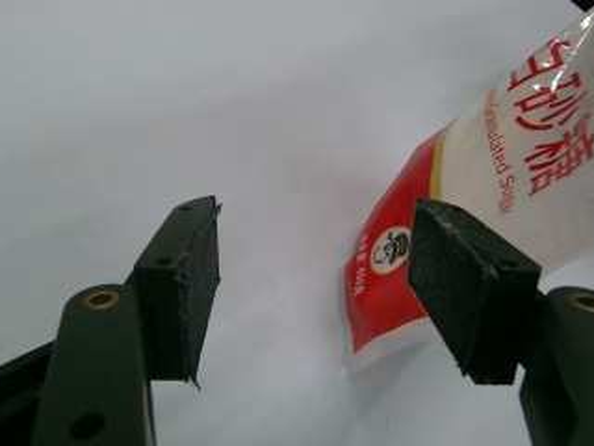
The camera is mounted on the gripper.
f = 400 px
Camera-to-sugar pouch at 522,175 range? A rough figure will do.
The camera is separated from the sugar pouch at 522,175 by 134 millimetres.

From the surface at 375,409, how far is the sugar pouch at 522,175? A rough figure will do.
The vector from the surface at 375,409 to the sugar pouch at 522,175 has a length of 111 millimetres.

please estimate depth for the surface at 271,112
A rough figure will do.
From the lens, the surface at 271,112 is about 244 millimetres away.

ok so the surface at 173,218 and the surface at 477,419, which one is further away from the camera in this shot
For the surface at 173,218 versus the surface at 477,419, the deeper object is the surface at 477,419.

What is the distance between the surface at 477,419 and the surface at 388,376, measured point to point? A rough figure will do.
The surface at 477,419 and the surface at 388,376 sit about 49 millimetres from each other.

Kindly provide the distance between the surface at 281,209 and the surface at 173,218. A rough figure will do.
From the surface at 281,209 to the surface at 173,218 it is 118 millimetres.

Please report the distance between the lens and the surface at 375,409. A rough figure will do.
The surface at 375,409 appears at a camera distance of 175 millimetres.

